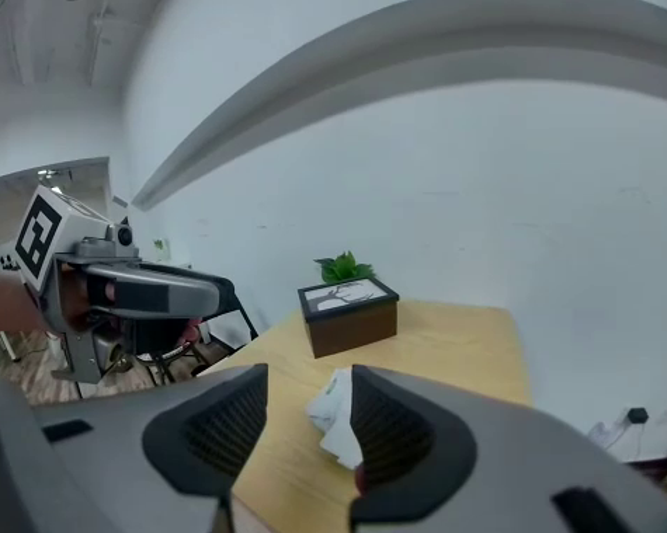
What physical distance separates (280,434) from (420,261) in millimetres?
543

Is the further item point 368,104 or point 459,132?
point 368,104

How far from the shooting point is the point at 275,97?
2.108 ft

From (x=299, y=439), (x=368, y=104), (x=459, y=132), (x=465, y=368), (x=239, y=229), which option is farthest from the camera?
(x=239, y=229)

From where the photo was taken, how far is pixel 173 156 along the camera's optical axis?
3.132ft

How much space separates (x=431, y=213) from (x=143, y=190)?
2.29 meters

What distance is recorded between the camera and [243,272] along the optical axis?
108.6cm

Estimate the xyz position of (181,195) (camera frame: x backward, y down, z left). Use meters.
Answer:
(-1.269, -0.525, 1.100)

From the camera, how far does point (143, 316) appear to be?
11.0 cm

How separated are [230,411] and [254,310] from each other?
3.794 feet

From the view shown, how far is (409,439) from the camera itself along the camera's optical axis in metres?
0.07

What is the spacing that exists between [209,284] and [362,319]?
0.36 metres

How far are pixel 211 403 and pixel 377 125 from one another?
0.68m

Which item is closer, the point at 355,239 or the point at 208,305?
the point at 208,305

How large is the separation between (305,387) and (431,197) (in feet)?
1.79

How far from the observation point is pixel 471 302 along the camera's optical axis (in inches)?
21.94

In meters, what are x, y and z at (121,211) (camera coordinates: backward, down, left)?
(-2.369, -0.901, 3.389)

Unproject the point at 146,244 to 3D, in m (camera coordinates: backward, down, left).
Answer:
(-2.011, -0.263, 2.280)

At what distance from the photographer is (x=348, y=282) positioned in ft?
1.83

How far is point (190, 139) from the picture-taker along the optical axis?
0.82 m

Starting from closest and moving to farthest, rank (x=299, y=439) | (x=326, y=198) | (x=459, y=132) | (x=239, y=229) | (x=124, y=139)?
1. (x=299, y=439)
2. (x=459, y=132)
3. (x=326, y=198)
4. (x=239, y=229)
5. (x=124, y=139)

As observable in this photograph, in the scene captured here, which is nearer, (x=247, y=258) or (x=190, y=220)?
(x=247, y=258)

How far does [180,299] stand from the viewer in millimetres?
121
